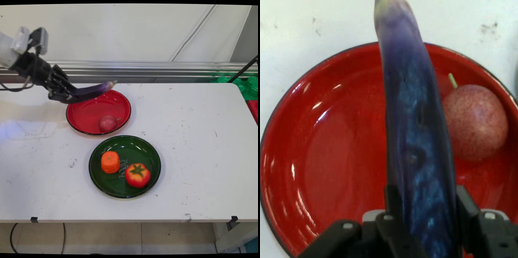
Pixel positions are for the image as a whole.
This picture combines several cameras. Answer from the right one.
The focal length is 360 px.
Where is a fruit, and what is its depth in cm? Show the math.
Position in the image: (475, 123)
Endpoints: (468, 84), (485, 158)
Size in the image = √((485 - 468)² + (158 - 84)²) = 76 px
True size ≈ 6.4 cm
Depth = focal length · true size / size in the image = 360 · 6.4 / 76 = 30.3 cm
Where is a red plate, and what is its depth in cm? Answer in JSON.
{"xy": [330, 162], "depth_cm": 36.0}
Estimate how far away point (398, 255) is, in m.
0.106
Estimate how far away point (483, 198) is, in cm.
32.5
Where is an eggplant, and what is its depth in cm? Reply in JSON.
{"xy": [416, 149], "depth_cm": 17.4}
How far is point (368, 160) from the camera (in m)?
0.356
